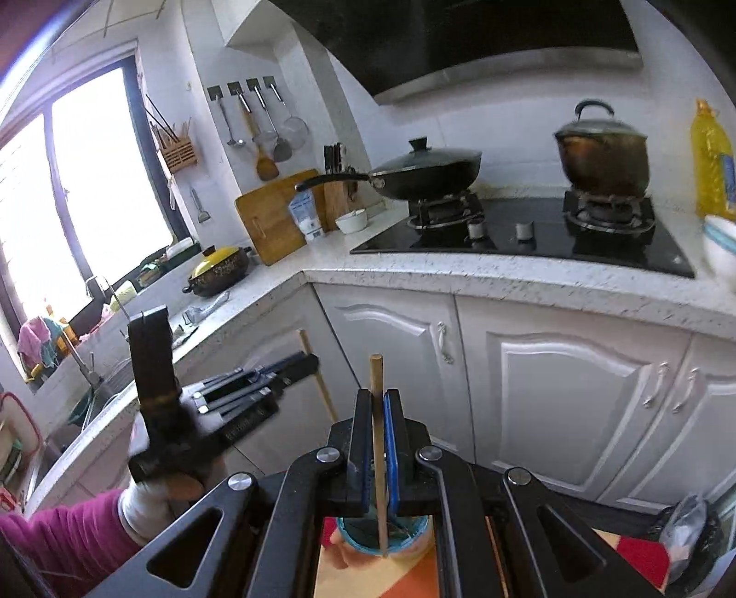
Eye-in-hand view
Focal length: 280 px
Input: Using depth, how far is the surface at (x=525, y=404) from the surface at (x=460, y=411)?
A) 37.3 cm
B) 20.5 cm
C) 123.9 cm
D) 68.0 cm
Output: B
Input: Range to the surface at (x=476, y=146)?
A) 76.4 cm
B) 124.1 cm
C) 327.3 cm
D) 201.5 cm
Output: A
Input: For this image, determine the depth of the surface at (x=525, y=404).
A) 37.0 cm
B) 25.5 cm
C) 53.6 cm
Output: C
Input: From the camera, how far is the surface at (x=185, y=191)?
A) 48.6 cm
B) 89.6 cm
Output: B
Input: How much farther into the scene does the surface at (x=221, y=268) lie than the surface at (x=460, y=411)?
A) 16.6 cm
B) 30.3 cm
Output: A
Input: Can you tell me whether the surface at (x=232, y=244) or the surface at (x=224, y=129) is closer to the camera?
A) the surface at (x=224, y=129)
B) the surface at (x=232, y=244)
Output: A
Input: distance the surface at (x=185, y=191) and the surface at (x=232, y=244)
A) 22.7 cm
B) 33.0 cm
Output: B
